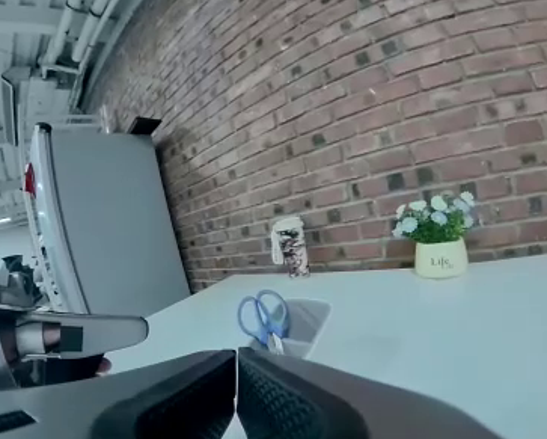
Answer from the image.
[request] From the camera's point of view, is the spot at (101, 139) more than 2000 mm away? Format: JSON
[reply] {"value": false}
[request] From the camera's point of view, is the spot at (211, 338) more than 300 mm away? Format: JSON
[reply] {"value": true}
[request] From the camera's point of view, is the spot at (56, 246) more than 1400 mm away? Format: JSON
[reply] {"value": false}
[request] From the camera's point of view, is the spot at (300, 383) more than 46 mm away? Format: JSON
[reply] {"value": true}
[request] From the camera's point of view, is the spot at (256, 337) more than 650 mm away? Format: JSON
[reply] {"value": false}
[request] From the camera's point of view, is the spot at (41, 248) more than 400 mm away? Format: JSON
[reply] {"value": true}
